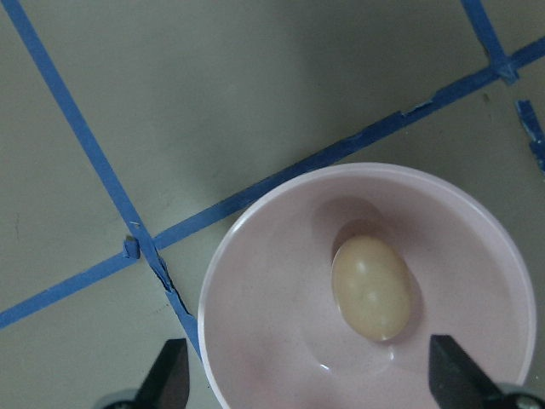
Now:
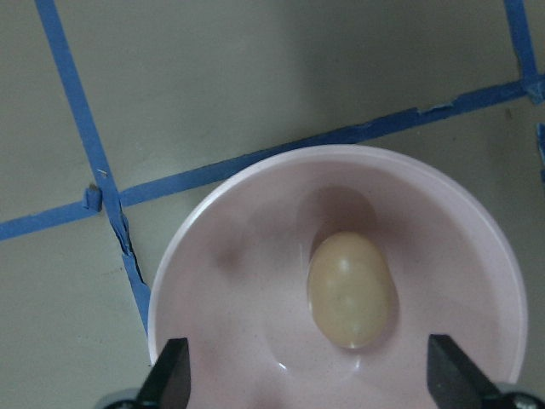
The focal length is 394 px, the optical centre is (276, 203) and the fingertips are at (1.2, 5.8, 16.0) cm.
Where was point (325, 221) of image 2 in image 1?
[339, 229]
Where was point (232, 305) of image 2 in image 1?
[271, 320]
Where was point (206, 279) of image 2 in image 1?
[243, 302]
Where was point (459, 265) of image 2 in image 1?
[465, 248]
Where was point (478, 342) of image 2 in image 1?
[496, 315]
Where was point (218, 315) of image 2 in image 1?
[260, 331]
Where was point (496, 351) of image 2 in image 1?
[513, 320]
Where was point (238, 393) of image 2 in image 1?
[291, 397]
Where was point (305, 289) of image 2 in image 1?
[332, 294]
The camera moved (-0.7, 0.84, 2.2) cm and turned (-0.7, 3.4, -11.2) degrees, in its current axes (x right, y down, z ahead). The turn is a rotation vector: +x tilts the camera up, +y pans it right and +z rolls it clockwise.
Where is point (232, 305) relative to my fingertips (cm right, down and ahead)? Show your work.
Match in image 1: (271, 320)
Lens distortion: small
Corrected for the turn = (271, 320) rotated by (0.7, -3.4, 11.2) degrees = (226, 310)
Shift in x = 226 - 232 = -6 px, too small to triangulate
Estimated depth ≈ 20.7 cm
Right of the camera = (x - centre x) · depth / focal length = (232 - 276) · 20.7 / 394 = -2.3 cm
Down from the camera = (y - centre y) · depth / focal length = (305 - 203) · 20.7 / 394 = 5.4 cm
From the fingertips = (right, down, depth) - fingertips = (-2.3, 5.4, 20.7) - (1.2, 5.8, 16.0) = (-3.5, -0.4, 4.7) cm
Between the fingers? no
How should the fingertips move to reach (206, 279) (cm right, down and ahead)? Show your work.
Match in image 1: (243, 302)
Lens distortion: small
Corrected for the turn = (243, 302) rotated by (0.7, -3.4, 11.2) degrees = (201, 287)
Shift in y = 287 - 279 = 8 px, too small to triangulate
Estimated depth ≈ 18.5 cm
Right of the camera = (x - centre x) · depth / focal length = (206 - 276) · 18.5 / 394 = -3.3 cm
Down from the camera = (y - centre y) · depth / focal length = (279 - 203) · 18.5 / 394 = 3.6 cm
From the fingertips = (right, down, depth) - fingertips = (-3.3, 3.6, 18.5) - (1.2, 5.8, 16.0) = (-4.5, -2.2, 2.5) cm
Between the fingers? no
